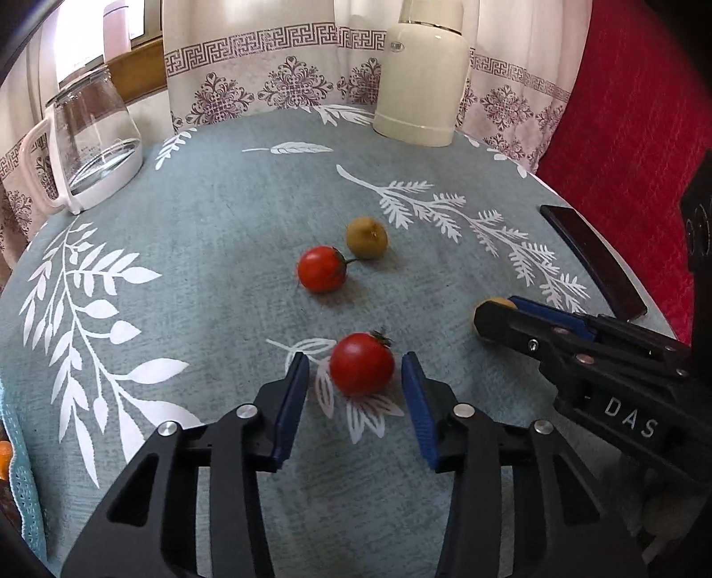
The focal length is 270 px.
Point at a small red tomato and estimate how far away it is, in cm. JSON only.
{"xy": [362, 364], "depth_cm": 11.0}
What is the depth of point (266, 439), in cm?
6.8
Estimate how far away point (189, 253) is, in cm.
17.4
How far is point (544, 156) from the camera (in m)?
0.791
